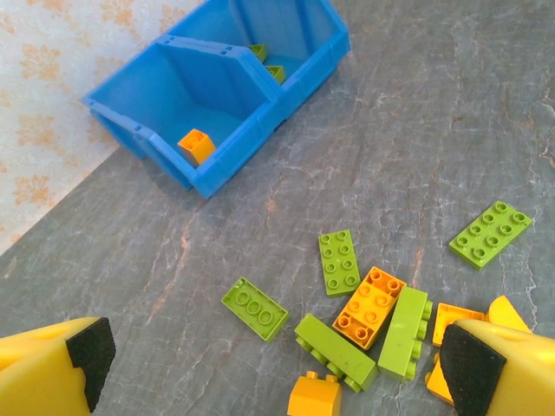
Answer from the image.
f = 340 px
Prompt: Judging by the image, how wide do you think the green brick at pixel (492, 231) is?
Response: 3.2 cm

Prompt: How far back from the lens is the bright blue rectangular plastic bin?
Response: 50.8 cm

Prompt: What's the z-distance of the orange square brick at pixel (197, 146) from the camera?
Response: 43.6 cm

